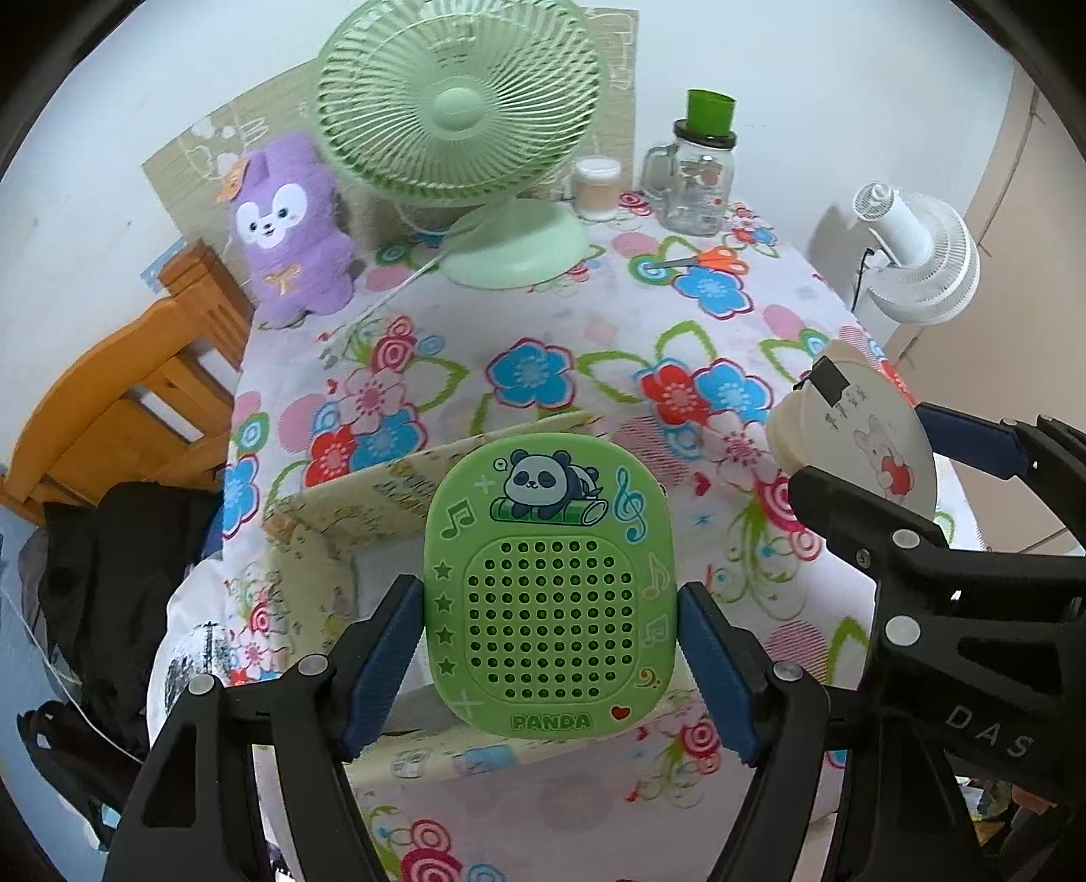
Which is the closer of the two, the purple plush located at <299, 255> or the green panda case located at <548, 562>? The green panda case.
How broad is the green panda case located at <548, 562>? 7.2 centimeters.
